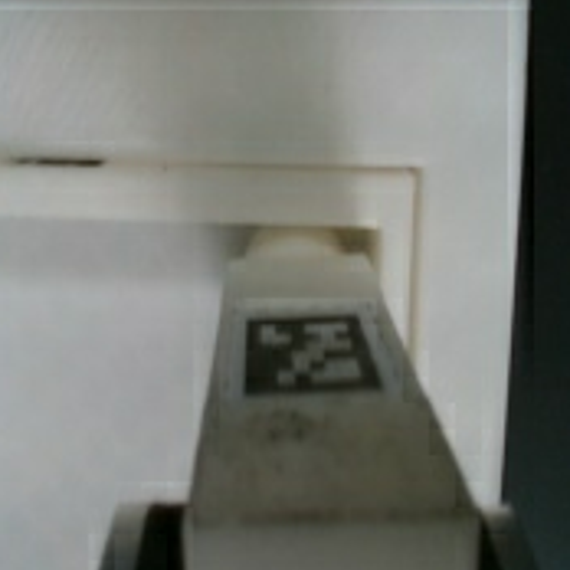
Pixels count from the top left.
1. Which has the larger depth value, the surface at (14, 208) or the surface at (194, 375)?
surface at (194, 375)
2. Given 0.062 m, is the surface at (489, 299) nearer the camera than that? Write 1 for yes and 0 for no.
0
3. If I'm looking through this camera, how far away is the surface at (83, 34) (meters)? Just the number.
0.111
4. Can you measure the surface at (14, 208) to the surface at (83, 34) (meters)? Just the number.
0.029
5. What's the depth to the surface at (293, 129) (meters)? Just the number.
0.113
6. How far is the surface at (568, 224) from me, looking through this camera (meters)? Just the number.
0.140
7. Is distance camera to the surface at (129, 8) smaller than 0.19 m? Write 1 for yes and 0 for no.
1
